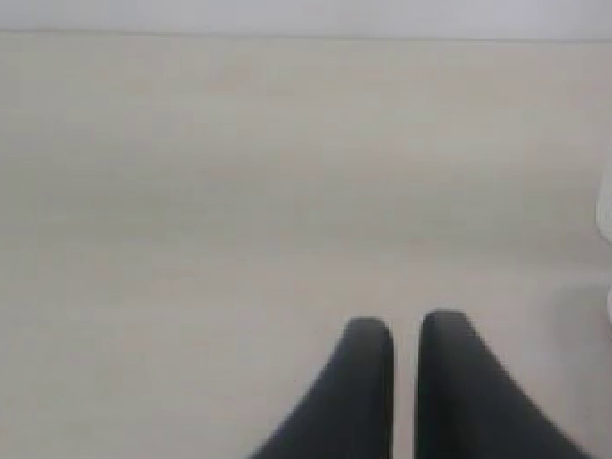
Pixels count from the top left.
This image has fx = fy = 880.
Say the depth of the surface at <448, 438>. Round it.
Around 9 centimeters.
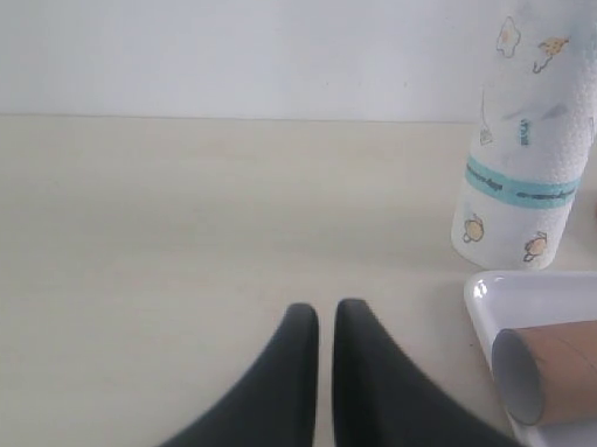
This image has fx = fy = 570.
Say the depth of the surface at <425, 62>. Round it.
Around 64 centimeters.
